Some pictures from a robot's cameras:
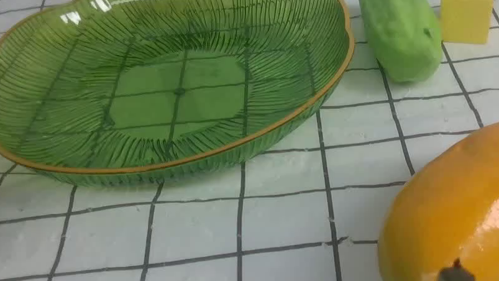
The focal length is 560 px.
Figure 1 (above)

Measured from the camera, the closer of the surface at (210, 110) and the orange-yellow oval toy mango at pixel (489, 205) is the orange-yellow oval toy mango at pixel (489, 205).
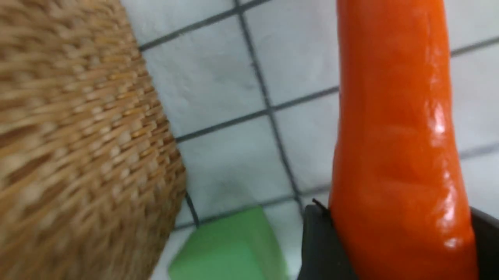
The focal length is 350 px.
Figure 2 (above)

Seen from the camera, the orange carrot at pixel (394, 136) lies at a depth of 78mm.
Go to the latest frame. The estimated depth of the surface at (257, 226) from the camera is 139mm.
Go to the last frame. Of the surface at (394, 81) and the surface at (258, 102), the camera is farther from the surface at (258, 102).
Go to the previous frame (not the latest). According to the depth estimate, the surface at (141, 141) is 371mm from the camera.
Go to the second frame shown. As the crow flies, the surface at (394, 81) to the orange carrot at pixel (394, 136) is 12mm.
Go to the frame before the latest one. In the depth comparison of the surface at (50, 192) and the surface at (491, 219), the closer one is the surface at (491, 219).
